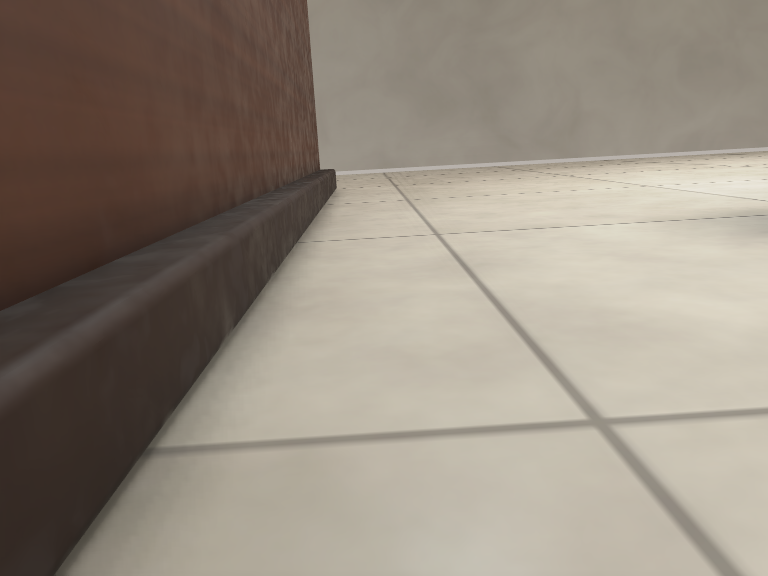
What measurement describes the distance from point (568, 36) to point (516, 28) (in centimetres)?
33.4

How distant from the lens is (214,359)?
37.1 centimetres

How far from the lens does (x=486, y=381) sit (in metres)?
0.313

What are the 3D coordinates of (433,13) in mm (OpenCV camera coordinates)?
(305, -1692, 3574)

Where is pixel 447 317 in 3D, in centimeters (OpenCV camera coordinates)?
(4.8, 2.2, 43.4)

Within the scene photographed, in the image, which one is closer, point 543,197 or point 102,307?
point 102,307

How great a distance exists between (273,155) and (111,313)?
76.7 centimetres

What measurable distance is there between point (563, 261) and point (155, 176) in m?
0.406

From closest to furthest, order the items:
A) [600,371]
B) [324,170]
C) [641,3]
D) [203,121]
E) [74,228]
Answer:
[74,228] < [600,371] < [203,121] < [324,170] < [641,3]

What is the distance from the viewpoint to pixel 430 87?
367.4 centimetres

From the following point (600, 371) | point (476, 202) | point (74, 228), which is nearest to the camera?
point (74, 228)

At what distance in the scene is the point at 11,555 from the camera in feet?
0.507

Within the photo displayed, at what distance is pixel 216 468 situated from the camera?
241 millimetres

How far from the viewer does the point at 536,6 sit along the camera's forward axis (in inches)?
141.10

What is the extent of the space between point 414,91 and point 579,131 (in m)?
1.105

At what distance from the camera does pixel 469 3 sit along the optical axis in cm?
356.7

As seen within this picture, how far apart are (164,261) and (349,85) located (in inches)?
140.13

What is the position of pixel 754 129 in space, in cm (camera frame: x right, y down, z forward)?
(243.0, -103.9, 380.1)

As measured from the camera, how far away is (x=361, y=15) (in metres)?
3.563

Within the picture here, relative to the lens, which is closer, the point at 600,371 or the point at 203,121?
the point at 600,371

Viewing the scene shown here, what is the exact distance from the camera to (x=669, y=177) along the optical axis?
5.520 feet

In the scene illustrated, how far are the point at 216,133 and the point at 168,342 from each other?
1.216ft

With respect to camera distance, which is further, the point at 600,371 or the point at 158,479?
the point at 600,371
